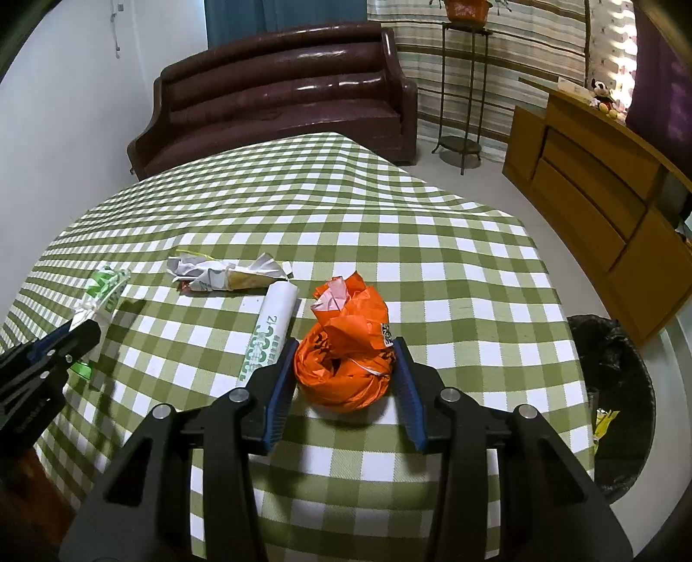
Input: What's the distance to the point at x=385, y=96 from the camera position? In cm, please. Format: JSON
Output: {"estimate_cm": 145.6}
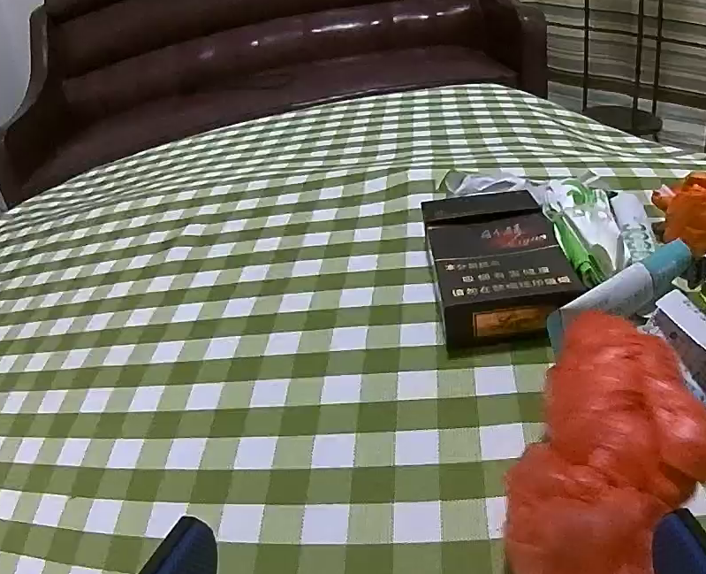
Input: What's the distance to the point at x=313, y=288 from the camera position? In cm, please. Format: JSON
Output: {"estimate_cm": 25.9}
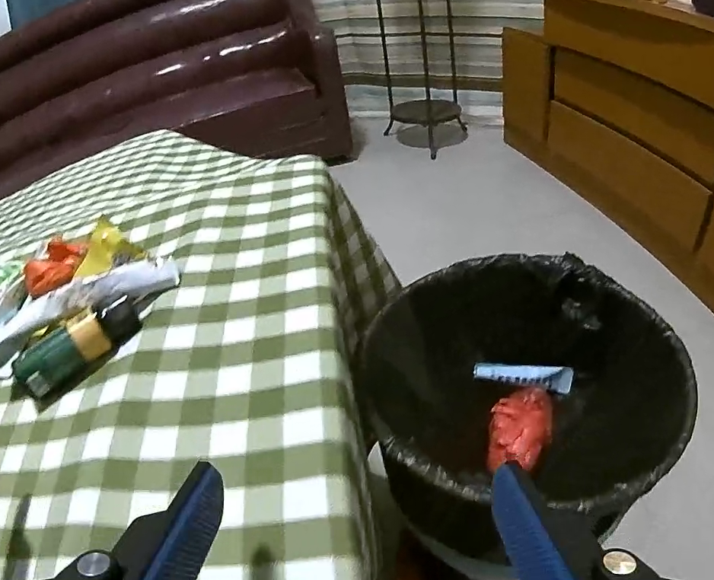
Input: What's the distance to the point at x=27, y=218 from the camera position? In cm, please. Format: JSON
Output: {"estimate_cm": 43.6}
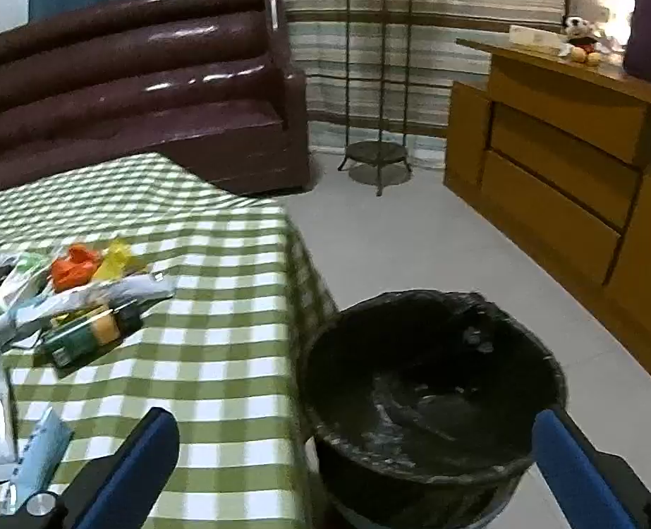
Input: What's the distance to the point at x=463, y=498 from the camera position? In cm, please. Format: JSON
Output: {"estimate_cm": 25.7}
